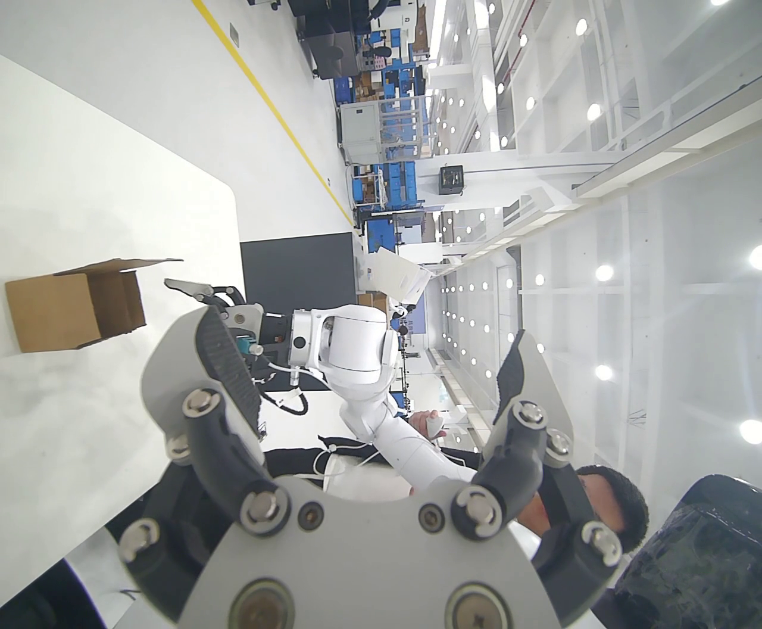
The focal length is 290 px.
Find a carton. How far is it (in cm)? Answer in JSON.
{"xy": [72, 311], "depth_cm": 28.1}
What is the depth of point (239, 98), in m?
2.00
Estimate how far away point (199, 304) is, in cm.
59.4
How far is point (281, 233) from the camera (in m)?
2.74
